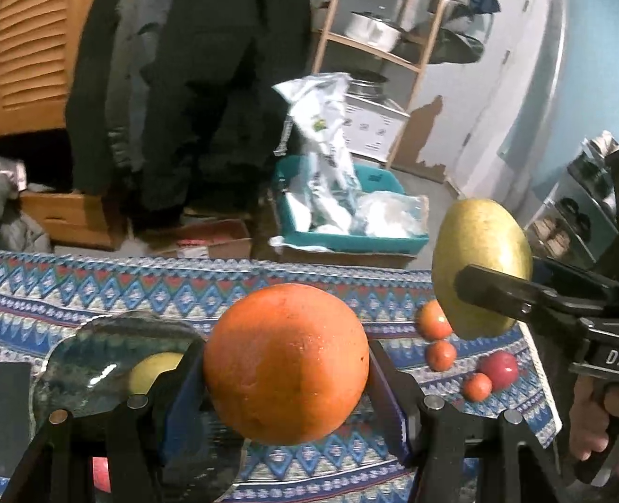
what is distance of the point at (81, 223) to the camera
0.645 m
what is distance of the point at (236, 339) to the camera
0.086 m
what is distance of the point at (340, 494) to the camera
0.232 m
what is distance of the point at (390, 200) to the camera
0.636 m
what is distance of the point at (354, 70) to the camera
0.816 m
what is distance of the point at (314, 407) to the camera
0.082 m
